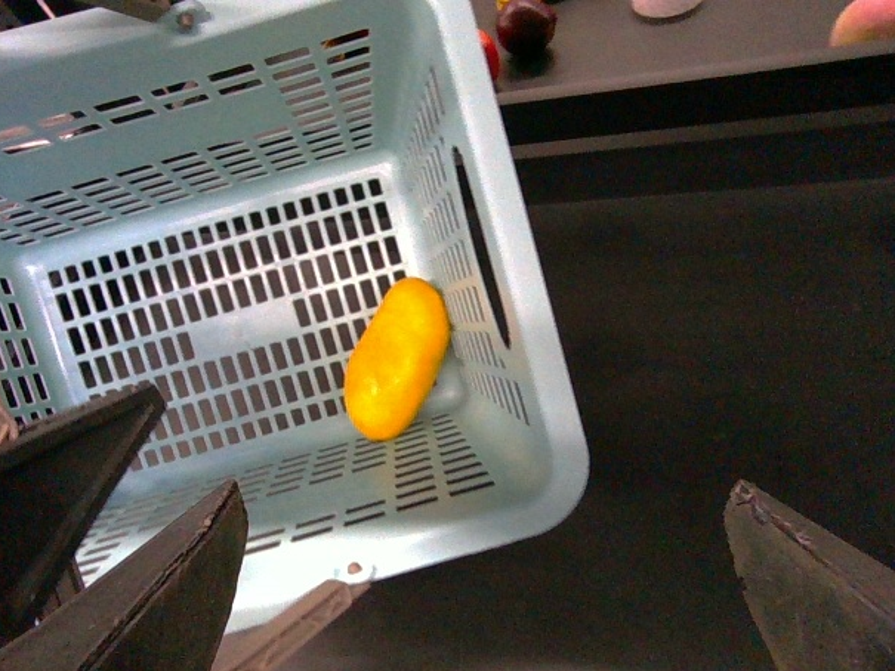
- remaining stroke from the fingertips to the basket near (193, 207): 37.9 cm
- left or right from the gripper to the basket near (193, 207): left
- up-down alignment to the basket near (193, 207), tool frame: down: 5.5 cm
